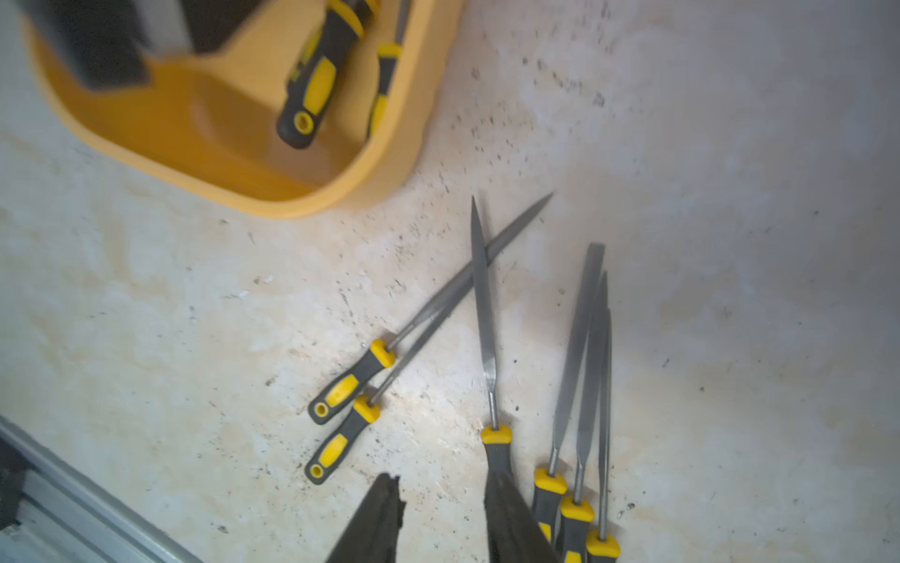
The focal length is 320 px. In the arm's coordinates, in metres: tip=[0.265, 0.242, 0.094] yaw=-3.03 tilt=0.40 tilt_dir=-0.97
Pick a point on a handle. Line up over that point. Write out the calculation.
Handle: at (342, 390)
Spot straight below the gripper: (475, 371)
Gap right in the picture: about -0.075 m
Gap up in the picture: about -0.013 m
Picture right, in the arm's axes = (cos(yaw), sin(yaw)) = (cos(-3.03), sin(-3.03)) = (-0.994, -0.111)
Picture up, in the arm's axes = (-sin(yaw), cos(yaw)) = (0.111, -0.994)
Move = gap right * picture right + gap up * picture up = -0.075 * (-0.994, -0.111) + (-0.013) * (0.111, -0.994) = (0.073, 0.021) m
Goal = tip + move = (0.265, 0.242) + (0.073, 0.021) = (0.338, 0.263) m
Distance to move = sqrt(0.073^2 + 0.021^2) = 0.076 m
Lined up already (within 0.02 m)? 0.076 >= 0.02, so no
